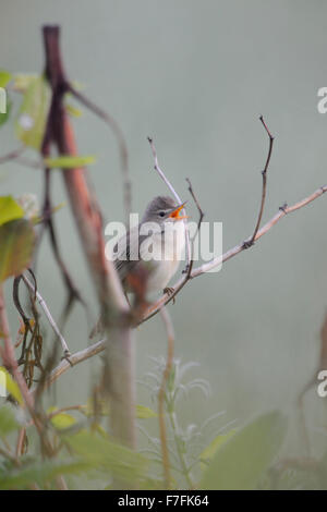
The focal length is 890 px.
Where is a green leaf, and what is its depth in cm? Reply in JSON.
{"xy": [246, 454], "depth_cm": 56.5}
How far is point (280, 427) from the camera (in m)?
0.563
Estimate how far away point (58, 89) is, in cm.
54.5
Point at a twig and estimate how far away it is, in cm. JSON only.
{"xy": [93, 252], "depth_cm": 53.4}
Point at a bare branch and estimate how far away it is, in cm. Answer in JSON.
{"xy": [162, 395], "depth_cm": 57.6}
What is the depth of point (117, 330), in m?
0.545
